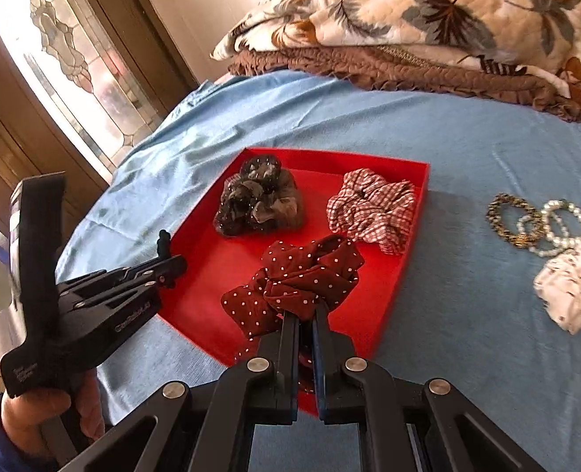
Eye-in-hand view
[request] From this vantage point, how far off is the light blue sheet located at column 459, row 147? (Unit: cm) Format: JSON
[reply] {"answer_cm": 27.3}
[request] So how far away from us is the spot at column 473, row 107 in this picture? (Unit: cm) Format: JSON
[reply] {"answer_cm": 31.0}
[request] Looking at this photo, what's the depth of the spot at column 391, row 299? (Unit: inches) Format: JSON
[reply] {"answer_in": 7.0}
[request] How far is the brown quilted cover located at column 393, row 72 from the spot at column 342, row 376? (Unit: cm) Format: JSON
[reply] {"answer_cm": 47.8}
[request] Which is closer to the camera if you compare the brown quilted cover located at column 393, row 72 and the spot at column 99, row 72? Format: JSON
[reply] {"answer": "brown quilted cover located at column 393, row 72"}
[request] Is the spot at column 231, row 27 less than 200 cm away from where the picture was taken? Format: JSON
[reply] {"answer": true}
